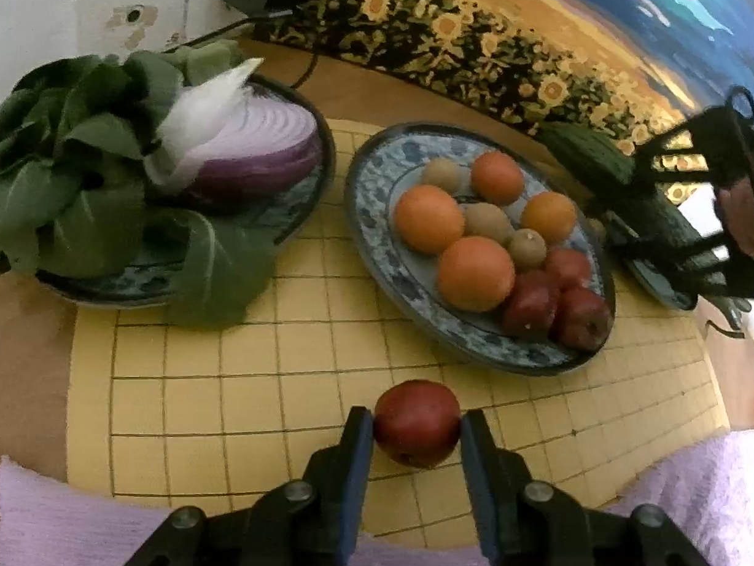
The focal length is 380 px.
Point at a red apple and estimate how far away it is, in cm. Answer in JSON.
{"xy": [417, 421], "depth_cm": 11.7}
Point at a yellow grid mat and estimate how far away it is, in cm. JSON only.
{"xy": [212, 357], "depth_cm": 13.4}
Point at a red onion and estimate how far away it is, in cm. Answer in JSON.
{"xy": [245, 161], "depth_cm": 11.6}
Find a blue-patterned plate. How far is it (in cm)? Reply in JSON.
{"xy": [367, 222], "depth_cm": 17.5}
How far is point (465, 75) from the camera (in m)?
0.28
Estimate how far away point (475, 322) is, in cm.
18.0
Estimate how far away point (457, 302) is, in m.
0.17
